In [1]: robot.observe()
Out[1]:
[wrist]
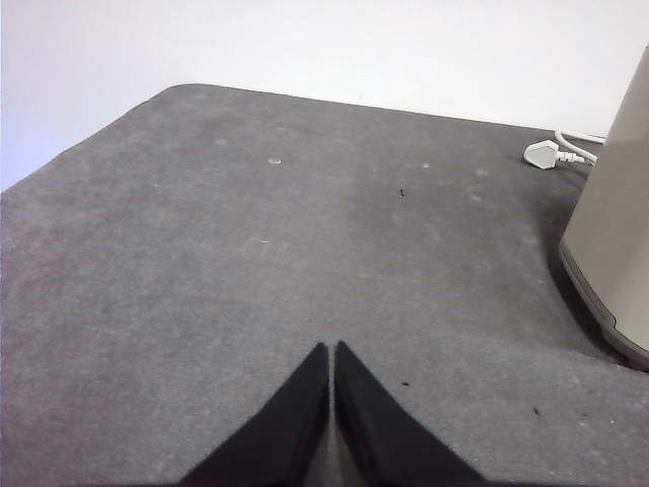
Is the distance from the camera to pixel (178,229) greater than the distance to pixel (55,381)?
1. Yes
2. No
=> 1
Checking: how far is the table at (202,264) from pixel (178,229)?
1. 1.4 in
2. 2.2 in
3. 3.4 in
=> 2
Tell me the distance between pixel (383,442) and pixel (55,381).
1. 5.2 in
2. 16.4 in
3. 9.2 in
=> 3
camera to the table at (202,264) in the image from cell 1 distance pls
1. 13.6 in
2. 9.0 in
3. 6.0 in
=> 1
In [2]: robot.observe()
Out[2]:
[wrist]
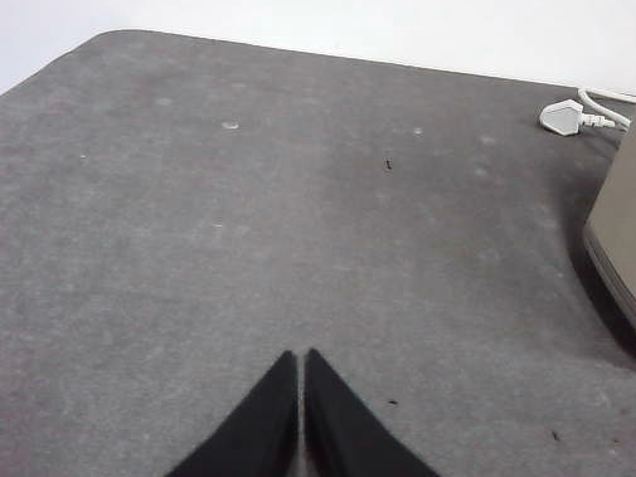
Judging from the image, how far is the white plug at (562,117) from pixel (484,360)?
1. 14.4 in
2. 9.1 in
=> 1
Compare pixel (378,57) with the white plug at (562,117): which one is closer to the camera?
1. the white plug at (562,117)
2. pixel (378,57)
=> 1
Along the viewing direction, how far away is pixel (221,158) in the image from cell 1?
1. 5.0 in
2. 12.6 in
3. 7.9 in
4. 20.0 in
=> 4
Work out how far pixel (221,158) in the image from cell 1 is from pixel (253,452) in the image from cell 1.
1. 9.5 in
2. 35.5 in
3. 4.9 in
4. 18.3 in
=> 4
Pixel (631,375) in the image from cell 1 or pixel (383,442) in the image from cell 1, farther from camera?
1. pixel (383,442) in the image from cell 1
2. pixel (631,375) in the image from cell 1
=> 2
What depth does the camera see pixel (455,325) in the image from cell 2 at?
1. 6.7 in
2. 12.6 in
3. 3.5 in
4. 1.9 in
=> 2
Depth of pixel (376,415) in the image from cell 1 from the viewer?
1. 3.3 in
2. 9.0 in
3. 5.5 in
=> 1
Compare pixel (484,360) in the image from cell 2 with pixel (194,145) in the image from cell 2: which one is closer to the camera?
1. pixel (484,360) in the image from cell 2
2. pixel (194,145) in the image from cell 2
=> 1
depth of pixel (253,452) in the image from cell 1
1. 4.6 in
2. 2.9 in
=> 2
